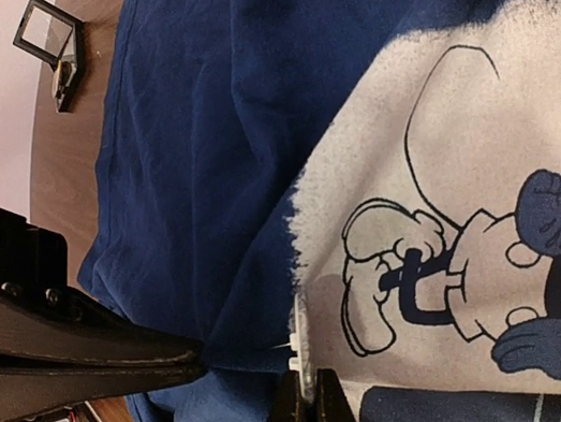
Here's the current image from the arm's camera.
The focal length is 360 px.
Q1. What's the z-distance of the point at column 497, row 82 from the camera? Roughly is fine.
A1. 8 cm

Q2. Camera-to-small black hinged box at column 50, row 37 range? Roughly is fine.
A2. 33 cm

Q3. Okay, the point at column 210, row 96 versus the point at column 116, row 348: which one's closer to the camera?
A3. the point at column 116, row 348

